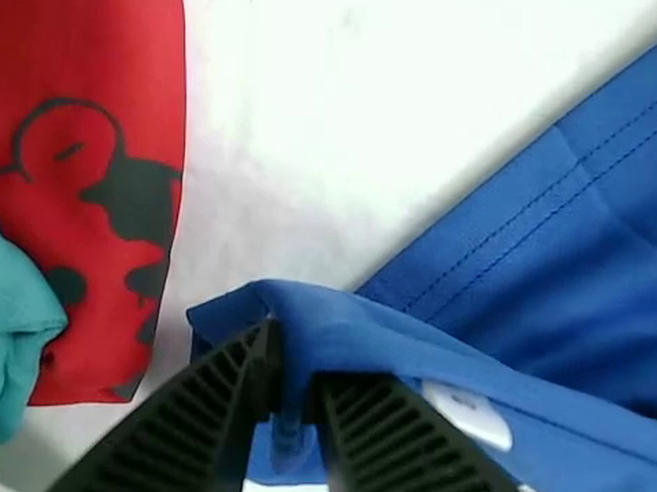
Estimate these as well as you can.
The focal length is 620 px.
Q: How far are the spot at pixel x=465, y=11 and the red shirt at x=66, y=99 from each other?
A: Roughly 105 millimeters.
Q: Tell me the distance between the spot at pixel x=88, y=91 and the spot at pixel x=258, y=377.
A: Roughly 83 millimeters.
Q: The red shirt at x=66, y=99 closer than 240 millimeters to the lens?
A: Yes.
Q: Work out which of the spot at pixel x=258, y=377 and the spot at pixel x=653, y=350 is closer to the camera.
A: The spot at pixel x=258, y=377.
